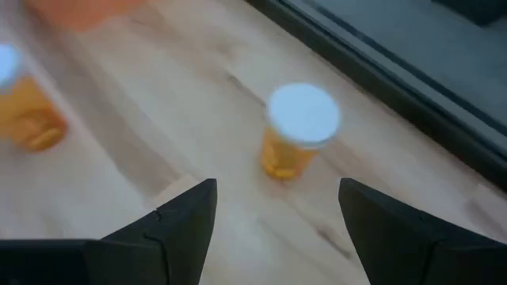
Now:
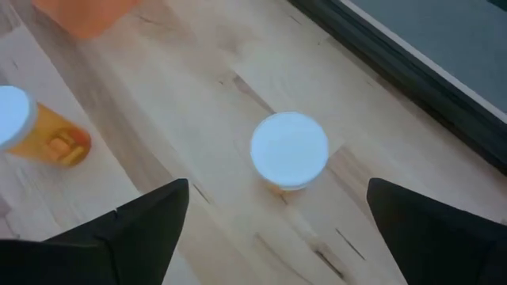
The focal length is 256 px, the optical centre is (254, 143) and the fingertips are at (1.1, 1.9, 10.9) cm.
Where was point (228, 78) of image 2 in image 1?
[222, 77]
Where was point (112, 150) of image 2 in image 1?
[93, 136]
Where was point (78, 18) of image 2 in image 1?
[68, 7]
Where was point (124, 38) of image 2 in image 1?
[114, 34]
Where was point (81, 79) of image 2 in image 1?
[62, 67]
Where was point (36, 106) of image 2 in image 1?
[21, 70]
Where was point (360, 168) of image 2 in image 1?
[352, 157]
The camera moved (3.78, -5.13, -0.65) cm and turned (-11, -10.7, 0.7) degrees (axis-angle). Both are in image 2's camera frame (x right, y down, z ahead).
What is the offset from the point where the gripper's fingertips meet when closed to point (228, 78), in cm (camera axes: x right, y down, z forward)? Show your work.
In image 1: (222, 77)
Lens distortion: small
Without the rotation = (222, 77) rotated by (11, 10.7, -0.7) degrees = (268, 22)
Shift in y = 22 - 78 = -56 px
Pixels from centre = 22 - 143 = -121 px
Depth = (focal length * move down - pixels from centre * move ahead) / shift = (256 * (-5.13) - (-121) * (-0.65)) / (-56) = (-1313.28 - 78.65) / (-56) = -1391.93 / (-56) = 24.9 cm
Right of the camera = (x - centre x) * depth / focal length = (228 - 254) * 24.9 / 256 = -2.5 cm
Down from the camera = (y - centre y) * depth / focal length = (78 - 143) * 24.9 / 256 = -6.3 cm
From the fingertips = (right, down, depth) - fingertips = (-2.5, -6.3, 24.9) - (1.1, 1.9, 10.9) = (-3.6, -8.2, 14.0) cm
Between the fingers? no
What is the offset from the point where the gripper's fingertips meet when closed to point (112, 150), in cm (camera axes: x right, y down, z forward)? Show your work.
In image 1: (93, 136)
Lens distortion: small
Without the rotation = (93, 136) rotated by (11, 10.7, -0.7) degrees = (150, 90)
Shift in y = 90 - 150 = -60 px
Pixels from centre = 90 - 143 = -53 px
Depth = (focal length * move down - pixels from centre * move ahead) / shift = (256 * (-5.13) - (-53) * (-0.65)) / (-60) = (-1313.28 - 34.45) / (-60) = -1347.73 / (-60) = 22.5 cm
Right of the camera ~ -12.7 cm
Down from the camera ~ 0.6 cm
From the fingertips = (right, down, depth) - fingertips = (-12.7, 0.6, 22.5) - (1.1, 1.9, 10.9) = (-13.8, -1.3, 11.6) cm
Between the fingers? no
